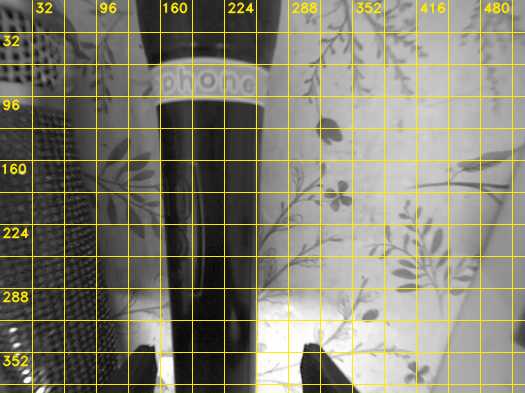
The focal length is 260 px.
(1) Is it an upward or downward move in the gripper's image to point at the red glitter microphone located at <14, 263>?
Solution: Up
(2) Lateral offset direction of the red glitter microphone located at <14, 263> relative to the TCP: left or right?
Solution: Left
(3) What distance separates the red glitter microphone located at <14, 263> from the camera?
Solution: 75 mm
